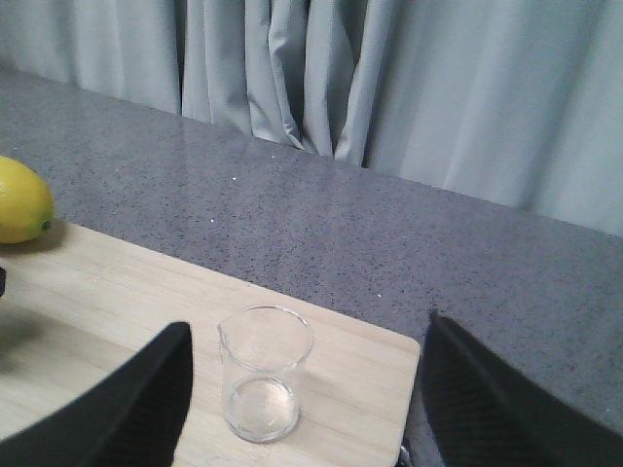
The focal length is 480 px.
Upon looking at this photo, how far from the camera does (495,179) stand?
603mm

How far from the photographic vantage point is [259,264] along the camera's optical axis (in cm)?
43.3

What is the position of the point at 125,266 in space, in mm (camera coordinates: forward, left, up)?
(377, 149, -33)

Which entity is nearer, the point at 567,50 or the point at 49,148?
the point at 567,50

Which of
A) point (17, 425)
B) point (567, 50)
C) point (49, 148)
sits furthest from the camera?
point (49, 148)

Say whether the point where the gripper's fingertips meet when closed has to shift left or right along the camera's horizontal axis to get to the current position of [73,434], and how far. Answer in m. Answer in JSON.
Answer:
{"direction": "left", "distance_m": 0.035}

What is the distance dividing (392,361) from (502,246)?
253mm

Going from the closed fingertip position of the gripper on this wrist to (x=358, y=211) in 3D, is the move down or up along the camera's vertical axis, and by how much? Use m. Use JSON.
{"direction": "up", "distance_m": 0.046}

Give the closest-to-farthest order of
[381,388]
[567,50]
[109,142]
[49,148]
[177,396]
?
[177,396]
[381,388]
[567,50]
[49,148]
[109,142]

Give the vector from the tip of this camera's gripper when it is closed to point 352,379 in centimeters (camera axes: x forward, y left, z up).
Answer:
(19.4, -2.4, -7.0)

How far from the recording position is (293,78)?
2.051 ft

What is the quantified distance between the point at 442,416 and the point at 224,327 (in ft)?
0.619

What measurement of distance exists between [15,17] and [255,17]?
1.404 feet

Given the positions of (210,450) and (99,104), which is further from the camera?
(99,104)

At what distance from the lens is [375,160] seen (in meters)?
0.663

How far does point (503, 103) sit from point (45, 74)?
2.311ft

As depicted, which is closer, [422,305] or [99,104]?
[422,305]

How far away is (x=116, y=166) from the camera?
0.555 metres

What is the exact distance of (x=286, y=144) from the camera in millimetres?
678

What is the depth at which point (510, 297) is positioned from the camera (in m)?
0.443

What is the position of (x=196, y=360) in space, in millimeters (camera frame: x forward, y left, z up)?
(309, 77, -88)

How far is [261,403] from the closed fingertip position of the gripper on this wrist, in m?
0.165

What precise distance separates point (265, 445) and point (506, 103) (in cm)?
46.3

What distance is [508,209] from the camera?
59.9cm

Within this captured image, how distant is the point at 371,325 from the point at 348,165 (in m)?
0.329

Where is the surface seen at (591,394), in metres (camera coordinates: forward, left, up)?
(0.353, -0.203, -0.126)

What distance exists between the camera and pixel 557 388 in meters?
0.354
